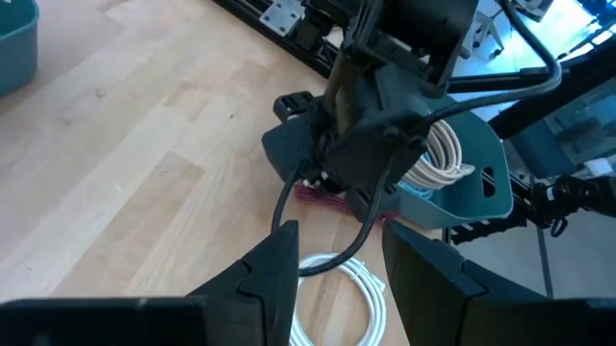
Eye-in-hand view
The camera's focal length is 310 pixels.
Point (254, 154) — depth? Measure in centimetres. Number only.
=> 42.0
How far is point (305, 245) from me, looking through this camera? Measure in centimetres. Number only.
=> 39.4
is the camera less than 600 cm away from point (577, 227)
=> yes
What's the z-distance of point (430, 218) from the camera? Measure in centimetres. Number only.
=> 47.2
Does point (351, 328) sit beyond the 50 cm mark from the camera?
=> no
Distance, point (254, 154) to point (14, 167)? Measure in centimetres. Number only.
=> 24.2
